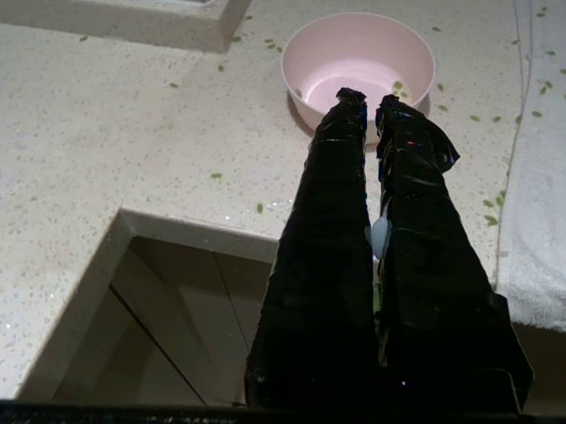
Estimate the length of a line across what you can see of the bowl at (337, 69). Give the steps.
Physical size ≈ 12.5 cm
Opposite edges: (282, 56), (428, 93)
Apparent size = √((428 - 282)² + (93 - 56)²) = 151 px
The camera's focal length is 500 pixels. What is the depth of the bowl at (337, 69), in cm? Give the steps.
Distance = focal length · physical size / apparent size = 500 · 12.5 / 151 = 41.4 cm
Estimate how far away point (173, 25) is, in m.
0.450
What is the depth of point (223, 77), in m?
0.447
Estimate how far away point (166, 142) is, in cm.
40.1
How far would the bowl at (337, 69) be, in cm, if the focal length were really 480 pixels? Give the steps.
Distance = focal length · physical size / apparent size = 480 · 12.5 / 151 = 39.7 cm
